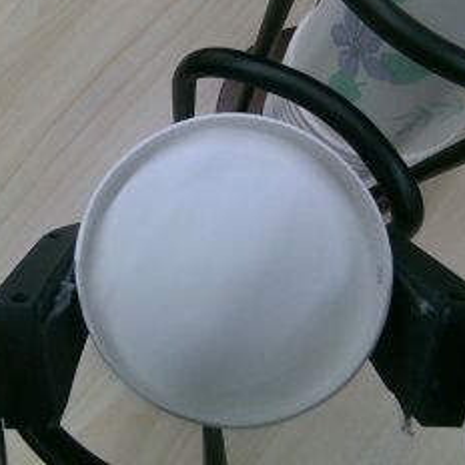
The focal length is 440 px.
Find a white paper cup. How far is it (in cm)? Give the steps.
Position in the image: (233, 255)
Edge pixels: (122, 160), (343, 381)
Size in pixels = √((343 − 122)² + (381 − 160)²) = 313 px
Actual size ≈ 5.3 cm
Depth = focal length × actual size / size in pixels = 440 × 5.3 / 313 = 7.5 cm
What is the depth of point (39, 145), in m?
0.227
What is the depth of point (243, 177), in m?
0.075
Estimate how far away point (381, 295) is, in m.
0.073
